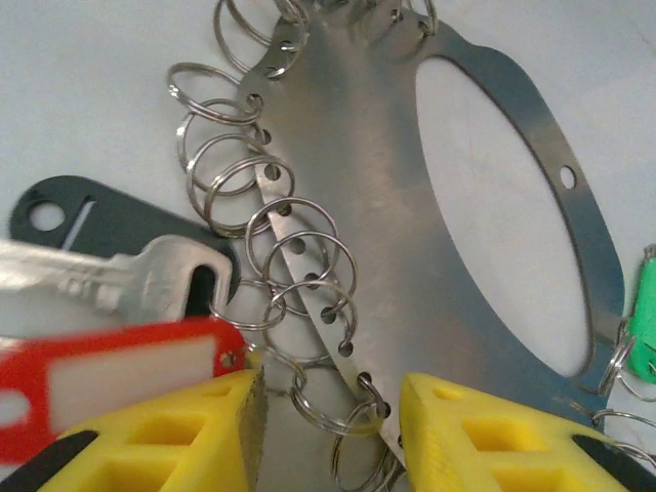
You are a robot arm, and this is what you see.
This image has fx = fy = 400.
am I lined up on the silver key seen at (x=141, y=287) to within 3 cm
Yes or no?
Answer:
No.
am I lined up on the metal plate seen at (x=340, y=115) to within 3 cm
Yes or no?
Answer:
No.
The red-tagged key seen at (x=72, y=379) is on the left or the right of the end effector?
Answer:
Left.
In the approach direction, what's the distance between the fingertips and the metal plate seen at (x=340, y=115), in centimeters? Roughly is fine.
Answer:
5 cm.
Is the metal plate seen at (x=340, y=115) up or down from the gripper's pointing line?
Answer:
Up.
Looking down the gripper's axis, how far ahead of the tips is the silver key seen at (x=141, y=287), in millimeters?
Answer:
7 mm.
